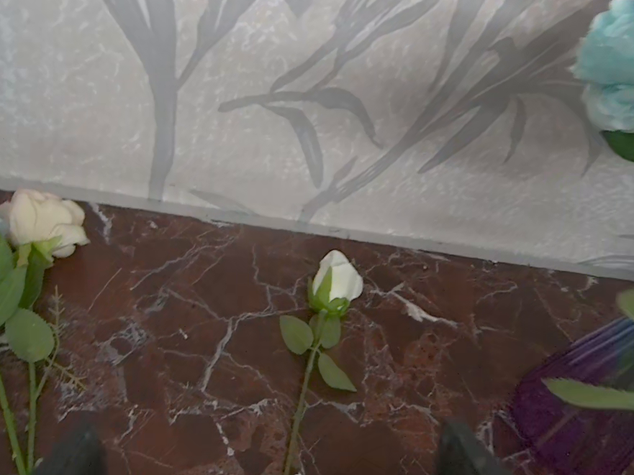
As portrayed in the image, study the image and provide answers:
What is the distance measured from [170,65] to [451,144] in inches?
14.46

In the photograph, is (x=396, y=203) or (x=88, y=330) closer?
(x=88, y=330)

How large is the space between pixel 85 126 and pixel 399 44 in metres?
0.372

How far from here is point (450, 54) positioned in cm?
55.2

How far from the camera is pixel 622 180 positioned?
73.3 cm

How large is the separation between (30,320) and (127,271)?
0.111m

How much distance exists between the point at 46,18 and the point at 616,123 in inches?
19.29

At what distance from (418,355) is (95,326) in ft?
1.127

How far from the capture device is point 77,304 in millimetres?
464

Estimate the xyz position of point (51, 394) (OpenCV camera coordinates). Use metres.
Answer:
(-0.224, 0.123, 0.403)

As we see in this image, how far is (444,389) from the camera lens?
55.3 cm

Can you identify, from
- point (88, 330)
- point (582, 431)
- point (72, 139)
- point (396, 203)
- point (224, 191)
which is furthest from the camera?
point (396, 203)

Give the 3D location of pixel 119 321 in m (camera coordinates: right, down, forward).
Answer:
(-0.194, 0.076, 0.468)

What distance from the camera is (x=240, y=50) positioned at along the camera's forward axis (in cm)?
50.2

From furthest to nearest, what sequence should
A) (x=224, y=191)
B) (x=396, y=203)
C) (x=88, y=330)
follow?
(x=396, y=203)
(x=224, y=191)
(x=88, y=330)

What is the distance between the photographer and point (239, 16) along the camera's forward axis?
18.74 inches

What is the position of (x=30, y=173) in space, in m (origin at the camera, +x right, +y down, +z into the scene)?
(-0.353, -0.073, 0.557)

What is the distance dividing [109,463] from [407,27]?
1.579 ft

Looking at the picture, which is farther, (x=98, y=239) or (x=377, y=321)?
(x=377, y=321)

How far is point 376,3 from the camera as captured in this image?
0.495m

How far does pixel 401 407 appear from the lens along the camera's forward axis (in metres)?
0.519

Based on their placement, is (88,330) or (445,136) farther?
(445,136)

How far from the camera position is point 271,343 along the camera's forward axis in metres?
0.513
